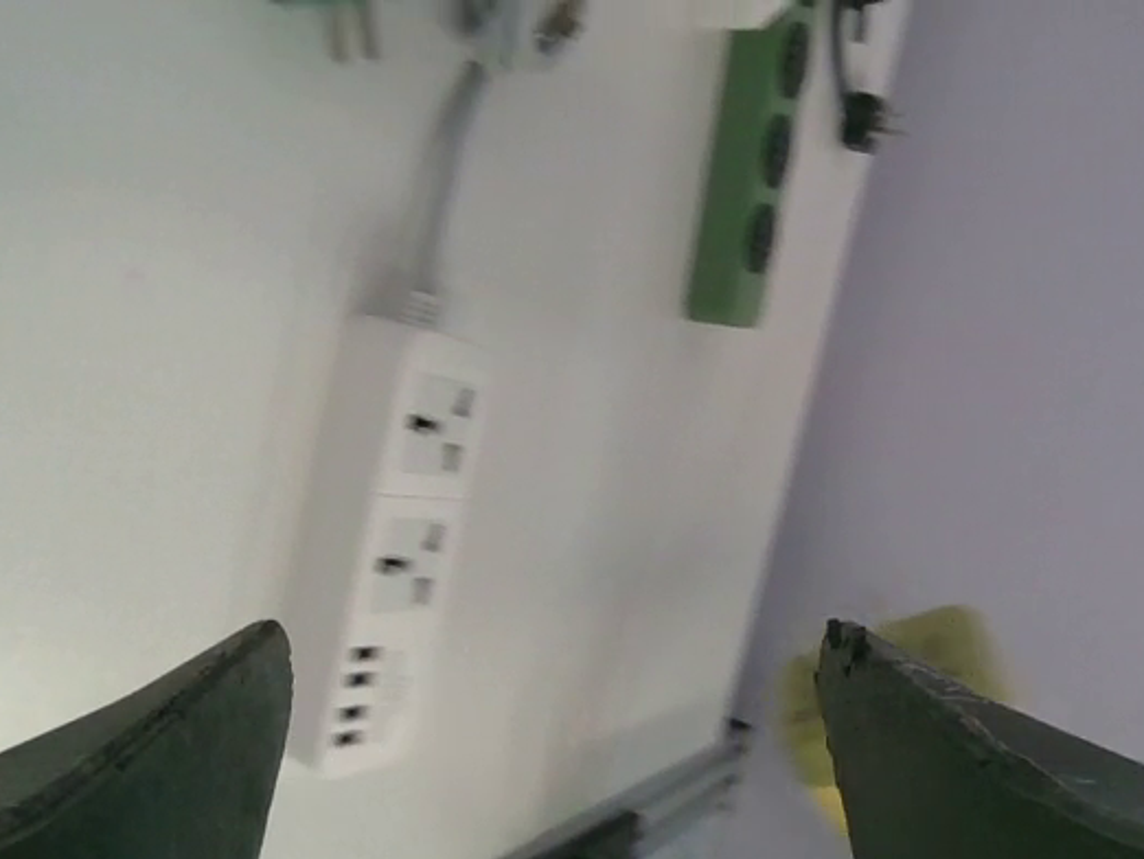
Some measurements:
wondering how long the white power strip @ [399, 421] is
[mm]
155mm
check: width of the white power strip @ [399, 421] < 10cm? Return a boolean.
True
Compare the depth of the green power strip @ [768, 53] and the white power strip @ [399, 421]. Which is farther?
The green power strip
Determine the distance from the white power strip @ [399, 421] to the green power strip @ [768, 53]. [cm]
30.4cm
